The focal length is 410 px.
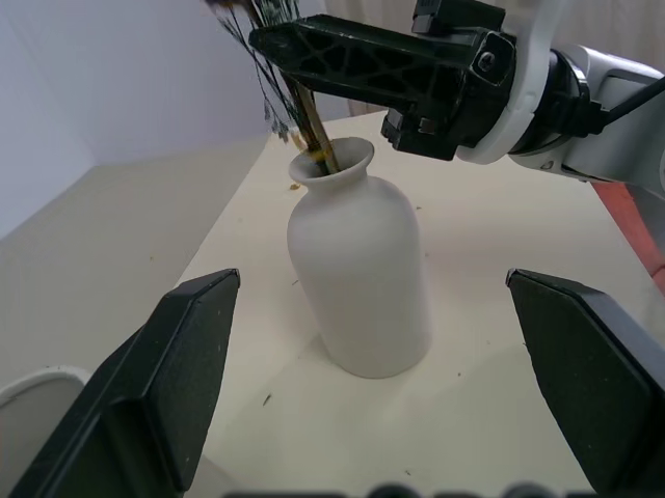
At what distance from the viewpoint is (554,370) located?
0.082m

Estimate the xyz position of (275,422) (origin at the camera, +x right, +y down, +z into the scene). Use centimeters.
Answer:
(-3.6, 10.9, 25.9)

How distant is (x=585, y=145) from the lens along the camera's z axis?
0.636ft

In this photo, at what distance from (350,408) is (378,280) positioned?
0.091 m

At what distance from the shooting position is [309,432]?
24.8 cm

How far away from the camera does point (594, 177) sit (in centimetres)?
20.6

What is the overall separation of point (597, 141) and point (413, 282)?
0.114 meters

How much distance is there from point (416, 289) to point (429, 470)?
0.316ft

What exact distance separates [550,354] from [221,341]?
0.069 m

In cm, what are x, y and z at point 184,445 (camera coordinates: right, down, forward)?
(-2.5, 3.3, 6.8)

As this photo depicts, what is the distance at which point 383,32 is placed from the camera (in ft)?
0.477

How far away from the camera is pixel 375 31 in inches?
5.69

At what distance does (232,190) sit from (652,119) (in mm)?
472

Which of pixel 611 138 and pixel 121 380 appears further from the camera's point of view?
pixel 611 138

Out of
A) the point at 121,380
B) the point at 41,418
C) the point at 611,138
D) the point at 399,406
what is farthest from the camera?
the point at 399,406

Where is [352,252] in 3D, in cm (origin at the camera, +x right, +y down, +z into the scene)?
(1.0, 0.1, 20.7)

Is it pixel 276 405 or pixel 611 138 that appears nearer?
pixel 611 138

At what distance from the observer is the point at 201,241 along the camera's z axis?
1.541 feet

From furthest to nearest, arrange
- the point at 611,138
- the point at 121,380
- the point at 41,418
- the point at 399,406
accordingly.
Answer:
the point at 399,406 → the point at 611,138 → the point at 41,418 → the point at 121,380

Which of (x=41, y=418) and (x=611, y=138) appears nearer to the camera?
(x=41, y=418)

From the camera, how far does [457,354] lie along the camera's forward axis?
26.5 centimetres

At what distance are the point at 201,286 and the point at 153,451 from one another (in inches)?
1.27

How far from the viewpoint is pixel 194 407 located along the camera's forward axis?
0.072 m
